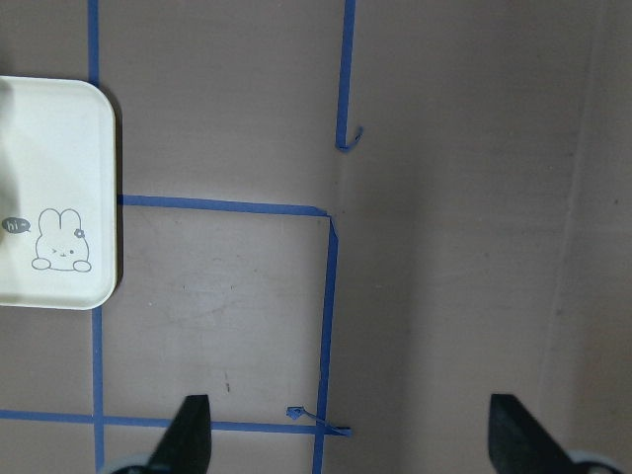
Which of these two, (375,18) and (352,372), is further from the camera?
(352,372)

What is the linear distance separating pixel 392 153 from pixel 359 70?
0.086 metres

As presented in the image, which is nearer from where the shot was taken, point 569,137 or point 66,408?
point 569,137

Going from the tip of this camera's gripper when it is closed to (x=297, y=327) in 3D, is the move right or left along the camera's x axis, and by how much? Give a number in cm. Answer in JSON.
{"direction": "left", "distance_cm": 3.4}

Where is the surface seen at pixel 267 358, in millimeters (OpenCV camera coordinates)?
(-55, 128, 489)

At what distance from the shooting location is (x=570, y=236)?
474 mm

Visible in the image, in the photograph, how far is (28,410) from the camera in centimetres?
49.2

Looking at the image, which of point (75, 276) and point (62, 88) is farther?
point (75, 276)

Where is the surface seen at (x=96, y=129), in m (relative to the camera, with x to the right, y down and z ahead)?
(-0.215, -0.106, 0.443)

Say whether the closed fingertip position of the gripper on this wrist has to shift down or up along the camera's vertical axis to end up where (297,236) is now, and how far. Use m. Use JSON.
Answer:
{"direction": "up", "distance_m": 0.060}

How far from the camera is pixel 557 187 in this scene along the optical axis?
1.527ft

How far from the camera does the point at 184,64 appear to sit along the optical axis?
43.7cm

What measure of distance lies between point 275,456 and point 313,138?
1.141 ft

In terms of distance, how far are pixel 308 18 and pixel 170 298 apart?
1.015 feet

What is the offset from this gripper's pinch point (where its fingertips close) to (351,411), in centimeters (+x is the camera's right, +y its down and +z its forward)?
(2.3, 13.1, 34.1)

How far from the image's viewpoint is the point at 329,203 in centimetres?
46.3

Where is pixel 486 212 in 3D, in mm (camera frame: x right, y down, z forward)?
(171, -27, 468)

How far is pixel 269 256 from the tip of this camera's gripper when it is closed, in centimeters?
31.9

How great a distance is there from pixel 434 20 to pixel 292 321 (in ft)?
1.078

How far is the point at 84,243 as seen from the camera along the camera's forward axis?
18.14 inches

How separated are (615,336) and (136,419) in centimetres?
52.7

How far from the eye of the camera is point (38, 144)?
1.456 feet

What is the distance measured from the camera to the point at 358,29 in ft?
1.428

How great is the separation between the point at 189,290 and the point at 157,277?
35 mm

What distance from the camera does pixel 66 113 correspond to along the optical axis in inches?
17.31
